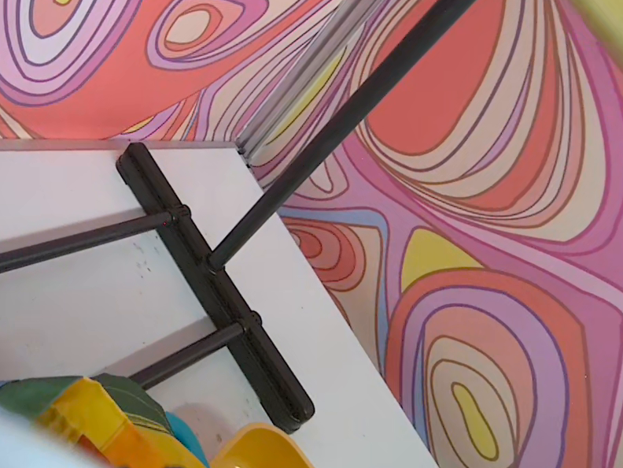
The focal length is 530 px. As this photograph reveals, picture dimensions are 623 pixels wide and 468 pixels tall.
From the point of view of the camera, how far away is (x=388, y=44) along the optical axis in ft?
2.774

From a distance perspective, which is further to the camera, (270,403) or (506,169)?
(506,169)

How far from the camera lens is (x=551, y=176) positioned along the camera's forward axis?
2.448ft

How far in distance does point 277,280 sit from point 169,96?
0.299m

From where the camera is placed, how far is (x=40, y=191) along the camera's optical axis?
1.872 feet

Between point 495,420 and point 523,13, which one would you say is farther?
point 495,420

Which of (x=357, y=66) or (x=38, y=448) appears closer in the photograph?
(x=38, y=448)

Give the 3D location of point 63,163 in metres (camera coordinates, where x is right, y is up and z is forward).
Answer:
(-0.317, 0.085, 0.622)

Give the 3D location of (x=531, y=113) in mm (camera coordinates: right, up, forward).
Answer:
(248, 141, 752)

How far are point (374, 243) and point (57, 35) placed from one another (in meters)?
0.549

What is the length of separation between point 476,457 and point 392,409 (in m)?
0.128

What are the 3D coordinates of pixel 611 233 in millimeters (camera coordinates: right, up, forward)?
(310, 4, 720)

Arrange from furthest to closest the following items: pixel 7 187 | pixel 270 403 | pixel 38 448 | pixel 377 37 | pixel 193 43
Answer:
pixel 377 37
pixel 193 43
pixel 270 403
pixel 7 187
pixel 38 448

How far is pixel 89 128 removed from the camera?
0.689 meters

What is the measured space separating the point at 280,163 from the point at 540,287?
0.415 m

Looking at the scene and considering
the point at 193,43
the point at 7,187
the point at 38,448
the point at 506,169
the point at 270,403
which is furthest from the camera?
the point at 506,169

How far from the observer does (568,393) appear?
76.0cm

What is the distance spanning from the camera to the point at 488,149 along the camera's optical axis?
2.564ft

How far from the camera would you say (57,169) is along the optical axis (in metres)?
0.610

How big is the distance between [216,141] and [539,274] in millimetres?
498

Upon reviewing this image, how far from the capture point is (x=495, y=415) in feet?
2.650

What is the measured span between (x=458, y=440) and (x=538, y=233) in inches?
11.36

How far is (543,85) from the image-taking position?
2.437 ft
